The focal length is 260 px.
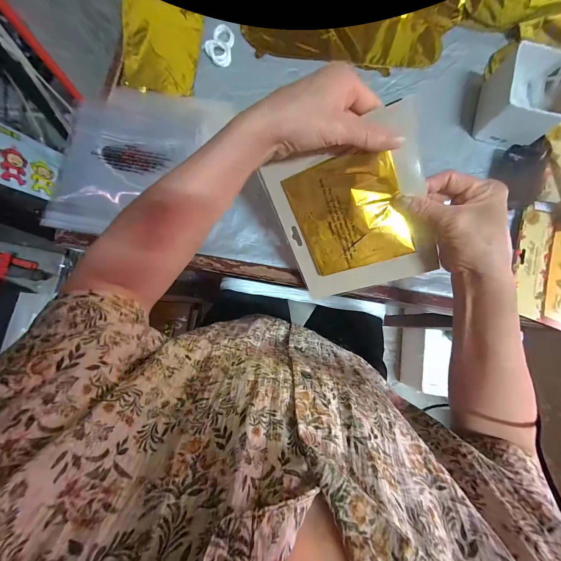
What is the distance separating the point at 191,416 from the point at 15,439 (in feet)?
0.322

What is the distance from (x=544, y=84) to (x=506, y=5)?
0.226 m

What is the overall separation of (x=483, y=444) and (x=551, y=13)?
2.552 ft

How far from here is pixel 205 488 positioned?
156 millimetres

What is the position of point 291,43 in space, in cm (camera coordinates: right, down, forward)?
(2.1, -44.4, 49.0)

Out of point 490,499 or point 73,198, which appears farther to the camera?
point 73,198

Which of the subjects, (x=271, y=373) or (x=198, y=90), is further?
(x=198, y=90)

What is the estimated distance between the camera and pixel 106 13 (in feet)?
1.637

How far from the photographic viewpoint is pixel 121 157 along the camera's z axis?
41.8cm

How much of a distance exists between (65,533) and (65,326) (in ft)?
0.440

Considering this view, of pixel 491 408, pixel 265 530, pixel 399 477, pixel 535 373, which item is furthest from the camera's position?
pixel 535 373

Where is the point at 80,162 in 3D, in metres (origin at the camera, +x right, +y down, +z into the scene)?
(-0.322, -0.190, 0.421)

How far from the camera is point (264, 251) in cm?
42.3

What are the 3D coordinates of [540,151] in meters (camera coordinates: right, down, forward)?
(0.434, -0.215, 0.437)

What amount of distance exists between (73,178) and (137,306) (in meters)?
0.315

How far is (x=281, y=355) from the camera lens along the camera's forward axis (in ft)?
1.089

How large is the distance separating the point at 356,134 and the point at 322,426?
0.849ft

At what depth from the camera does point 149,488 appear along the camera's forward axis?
0.503ft

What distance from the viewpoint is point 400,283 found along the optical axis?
0.405 meters

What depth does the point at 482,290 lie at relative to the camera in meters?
0.271

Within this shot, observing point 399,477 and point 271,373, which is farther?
point 271,373

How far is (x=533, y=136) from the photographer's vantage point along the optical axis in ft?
1.422

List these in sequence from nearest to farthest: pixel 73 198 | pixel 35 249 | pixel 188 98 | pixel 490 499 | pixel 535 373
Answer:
pixel 490 499 → pixel 73 198 → pixel 188 98 → pixel 535 373 → pixel 35 249
